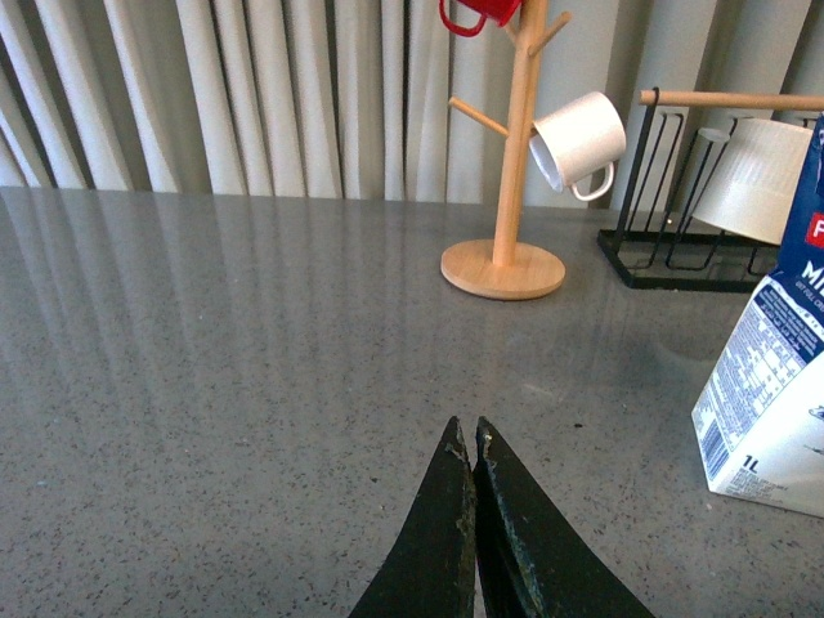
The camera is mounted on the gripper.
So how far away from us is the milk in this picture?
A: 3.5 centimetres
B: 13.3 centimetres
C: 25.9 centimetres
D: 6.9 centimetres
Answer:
C: 25.9 centimetres
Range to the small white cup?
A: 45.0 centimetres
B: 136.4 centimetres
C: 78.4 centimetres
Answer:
A: 45.0 centimetres
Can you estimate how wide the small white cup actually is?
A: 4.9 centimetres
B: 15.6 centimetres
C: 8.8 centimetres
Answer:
C: 8.8 centimetres
